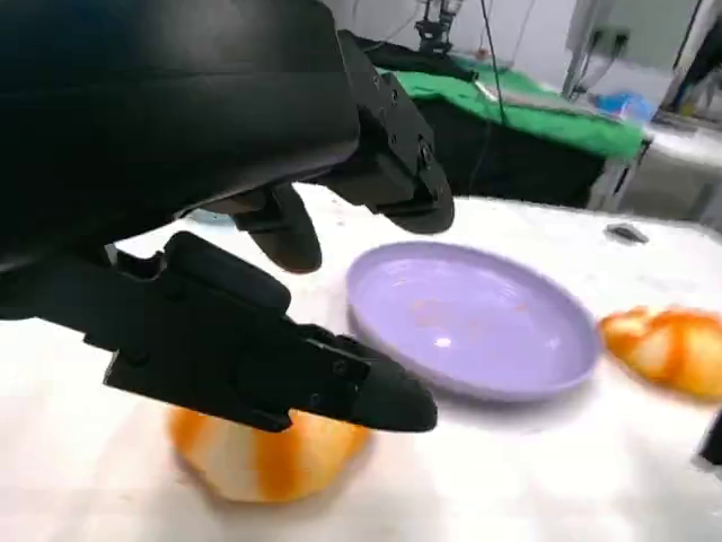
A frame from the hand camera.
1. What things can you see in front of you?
I can see a round plate, two bread-like items with orange stripes, a white table, my black gripper fingers, and a green-covered surface in the background.
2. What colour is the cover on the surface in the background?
The cover on the background surface is green.
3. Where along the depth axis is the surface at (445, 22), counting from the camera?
1.277 m
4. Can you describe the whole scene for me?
My black gripper reaches in from the left over a white tabletop that holds a round, shallow plate. One striped, bread-like item sits partly behind my lower finger, and another is at the right edge of the view. Behind the table is another surface with a cover over it, along with some cables and equipment.
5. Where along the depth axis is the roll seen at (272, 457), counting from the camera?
0.207 m
